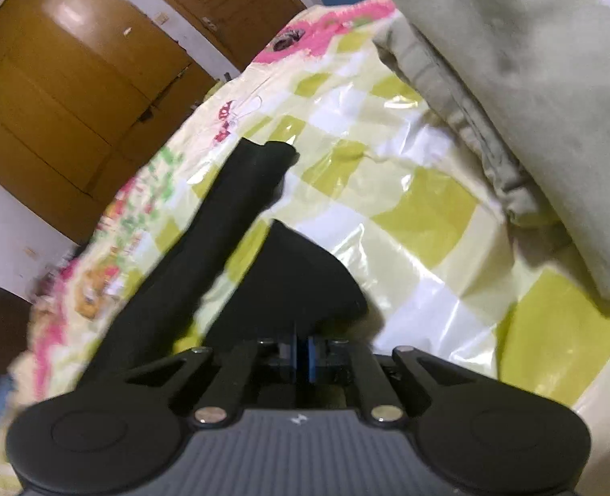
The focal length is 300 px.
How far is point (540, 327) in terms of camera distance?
0.099m

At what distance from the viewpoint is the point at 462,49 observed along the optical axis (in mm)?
103

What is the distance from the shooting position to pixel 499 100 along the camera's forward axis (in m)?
0.100

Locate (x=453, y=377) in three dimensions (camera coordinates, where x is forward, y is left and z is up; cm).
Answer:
(7.0, -4.2, -3.6)

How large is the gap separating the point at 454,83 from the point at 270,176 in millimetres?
206

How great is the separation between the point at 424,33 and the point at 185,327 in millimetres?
301

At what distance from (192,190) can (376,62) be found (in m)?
0.342

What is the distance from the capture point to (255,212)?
291 millimetres

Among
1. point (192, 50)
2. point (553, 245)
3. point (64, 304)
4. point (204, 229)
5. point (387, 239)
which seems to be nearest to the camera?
point (553, 245)

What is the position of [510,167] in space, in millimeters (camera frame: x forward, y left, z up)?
(114, -97, 38)

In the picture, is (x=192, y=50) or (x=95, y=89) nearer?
(x=95, y=89)

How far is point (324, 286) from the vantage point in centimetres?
15.4

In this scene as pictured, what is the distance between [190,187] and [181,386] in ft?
1.526

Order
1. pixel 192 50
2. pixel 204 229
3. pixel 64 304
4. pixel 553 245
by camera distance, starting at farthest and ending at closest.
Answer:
pixel 192 50
pixel 64 304
pixel 204 229
pixel 553 245

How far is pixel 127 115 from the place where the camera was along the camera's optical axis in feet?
5.557

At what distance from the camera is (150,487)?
31mm

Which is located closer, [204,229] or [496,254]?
[496,254]

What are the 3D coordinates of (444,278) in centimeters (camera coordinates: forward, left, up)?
(14.0, -7.1, -1.5)

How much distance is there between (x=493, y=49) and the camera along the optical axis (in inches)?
3.54

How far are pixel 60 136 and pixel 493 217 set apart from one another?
243.4 centimetres

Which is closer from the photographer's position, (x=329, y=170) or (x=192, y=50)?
(x=329, y=170)

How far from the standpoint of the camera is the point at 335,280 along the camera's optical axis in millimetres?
152

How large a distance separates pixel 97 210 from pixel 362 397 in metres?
2.475
